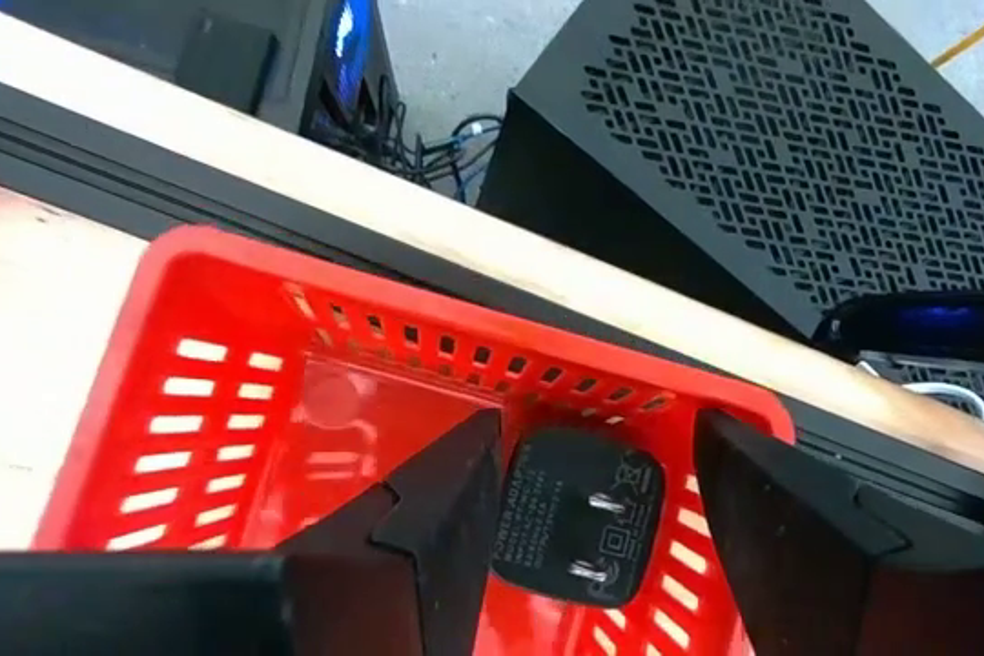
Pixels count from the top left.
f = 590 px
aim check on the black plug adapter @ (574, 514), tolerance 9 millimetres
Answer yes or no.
No.
